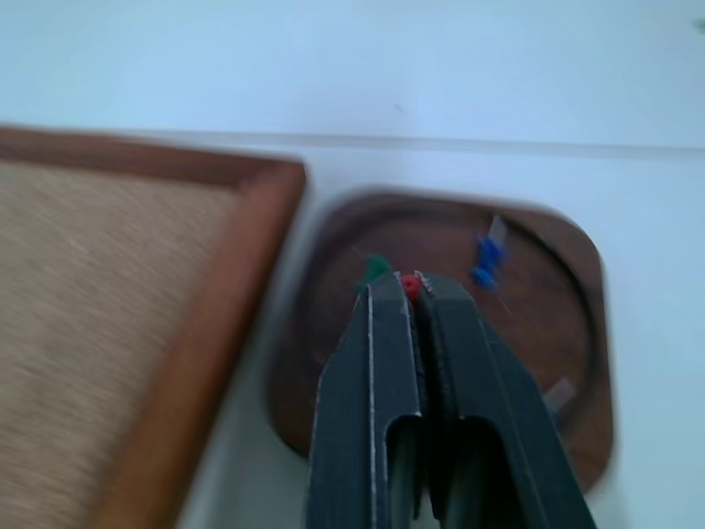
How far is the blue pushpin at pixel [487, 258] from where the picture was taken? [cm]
Around 14.8 cm
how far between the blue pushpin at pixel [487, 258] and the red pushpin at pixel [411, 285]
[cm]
Around 7.5 cm
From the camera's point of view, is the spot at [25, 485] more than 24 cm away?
Nope
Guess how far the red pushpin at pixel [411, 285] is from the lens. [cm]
Around 8.3 cm
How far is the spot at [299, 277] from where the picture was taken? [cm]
Around 15.1 cm
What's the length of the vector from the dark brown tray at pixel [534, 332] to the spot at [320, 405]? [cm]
Around 9.6 cm
